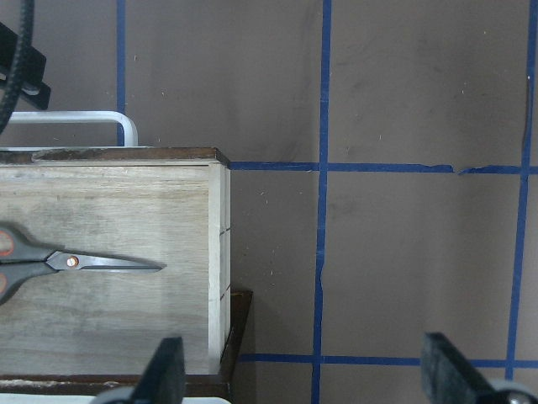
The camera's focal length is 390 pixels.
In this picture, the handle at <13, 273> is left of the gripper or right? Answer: left
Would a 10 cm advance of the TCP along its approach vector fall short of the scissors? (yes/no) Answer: yes
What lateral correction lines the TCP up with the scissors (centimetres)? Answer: 23.7 cm to the left
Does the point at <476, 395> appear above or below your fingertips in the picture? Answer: below
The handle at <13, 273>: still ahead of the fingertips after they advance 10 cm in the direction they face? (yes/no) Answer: yes
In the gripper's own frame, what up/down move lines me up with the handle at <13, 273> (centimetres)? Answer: 2.6 cm down
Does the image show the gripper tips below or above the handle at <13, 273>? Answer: below
